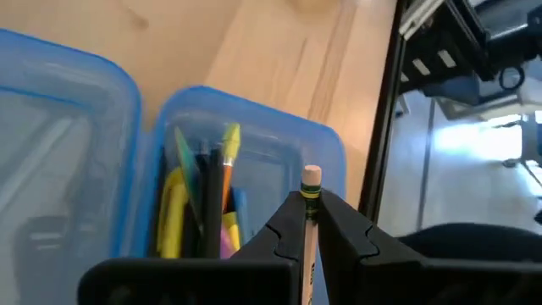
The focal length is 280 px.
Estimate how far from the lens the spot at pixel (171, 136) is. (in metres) The spot at pixel (171, 136) is at a depth of 0.177 metres.
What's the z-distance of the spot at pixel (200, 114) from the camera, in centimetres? The spot at pixel (200, 114) lies at roughly 19.2 centimetres from the camera.
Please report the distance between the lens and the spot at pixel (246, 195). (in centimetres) The camera sees the spot at pixel (246, 195) at a depth of 20.7 centimetres.
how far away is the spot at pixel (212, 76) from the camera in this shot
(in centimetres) The spot at pixel (212, 76) lies at roughly 20.2 centimetres from the camera.
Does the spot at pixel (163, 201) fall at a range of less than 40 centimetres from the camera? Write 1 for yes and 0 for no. 1
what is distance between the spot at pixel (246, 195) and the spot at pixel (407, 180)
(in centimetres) Measured point to point, the spot at pixel (246, 195) and the spot at pixel (407, 180) are 171.5 centimetres apart.
